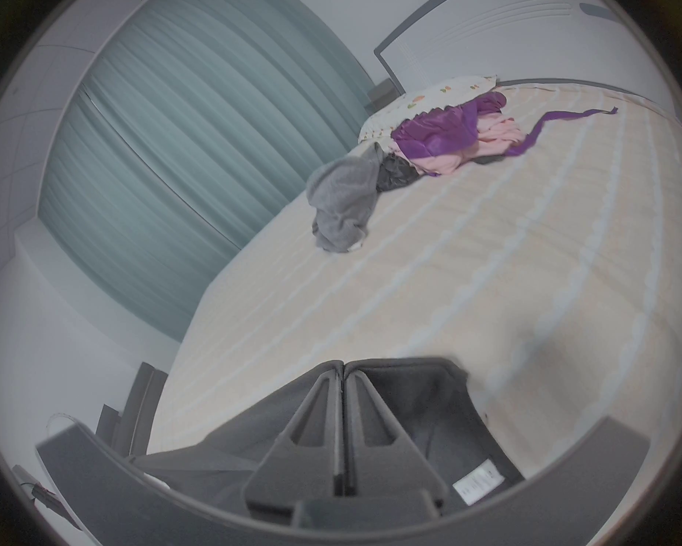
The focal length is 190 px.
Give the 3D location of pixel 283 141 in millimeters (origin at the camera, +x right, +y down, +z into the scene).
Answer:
(-417, -955, 1189)

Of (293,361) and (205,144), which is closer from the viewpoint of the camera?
(293,361)

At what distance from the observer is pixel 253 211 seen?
140.0cm

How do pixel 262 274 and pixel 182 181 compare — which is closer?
pixel 262 274

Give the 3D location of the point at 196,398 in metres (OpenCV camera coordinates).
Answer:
(-0.372, 0.323, 0.359)

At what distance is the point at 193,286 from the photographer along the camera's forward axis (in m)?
1.582

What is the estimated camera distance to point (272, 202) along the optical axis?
1405mm

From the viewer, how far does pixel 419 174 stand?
363 mm

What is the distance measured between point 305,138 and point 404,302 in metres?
1.474

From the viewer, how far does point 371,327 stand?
213 millimetres

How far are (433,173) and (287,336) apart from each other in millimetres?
402

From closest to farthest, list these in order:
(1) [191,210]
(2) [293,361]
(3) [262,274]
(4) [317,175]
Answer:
(2) [293,361] → (4) [317,175] → (3) [262,274] → (1) [191,210]

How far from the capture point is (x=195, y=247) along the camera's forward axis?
140.0cm

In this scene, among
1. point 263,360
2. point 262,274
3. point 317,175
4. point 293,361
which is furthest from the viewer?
point 262,274

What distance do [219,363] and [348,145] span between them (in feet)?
5.229

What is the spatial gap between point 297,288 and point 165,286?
202.1cm

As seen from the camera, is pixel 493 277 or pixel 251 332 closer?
pixel 493 277

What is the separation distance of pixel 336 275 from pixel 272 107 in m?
1.448

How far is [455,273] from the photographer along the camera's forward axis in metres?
0.188

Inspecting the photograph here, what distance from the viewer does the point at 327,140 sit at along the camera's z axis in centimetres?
126.0

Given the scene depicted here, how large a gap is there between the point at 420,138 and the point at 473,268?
28.8 centimetres

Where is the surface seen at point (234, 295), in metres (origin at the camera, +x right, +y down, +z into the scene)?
(-0.396, 0.083, 0.648)

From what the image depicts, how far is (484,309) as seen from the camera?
14.6 cm
